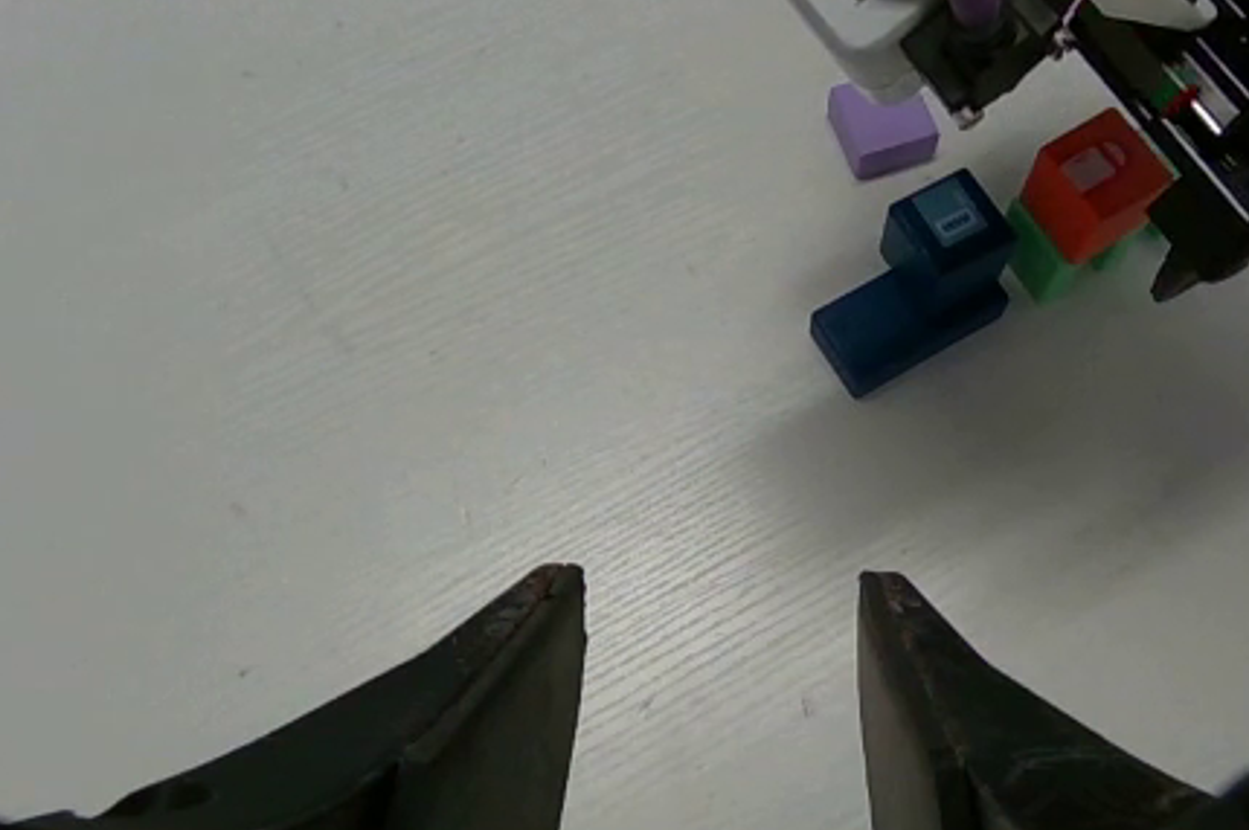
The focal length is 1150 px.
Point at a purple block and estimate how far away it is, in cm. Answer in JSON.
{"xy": [884, 137], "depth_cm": 39.0}
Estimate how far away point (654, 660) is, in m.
0.350
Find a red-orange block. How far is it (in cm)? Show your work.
Location: (1099, 178)
Edges: (1059, 139), (1130, 231)
Size in pixels = √((1130 − 1059)² + (231 − 139)²) = 116 px
True size ≈ 3.5 cm
Distance from the camera = focal length × true size ÷ size in pixels = 1150 × 3.5 ÷ 116 = 34.7 cm
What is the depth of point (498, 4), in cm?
42.2
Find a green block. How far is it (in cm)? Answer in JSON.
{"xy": [1047, 274], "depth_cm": 37.1}
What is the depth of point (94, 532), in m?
0.359
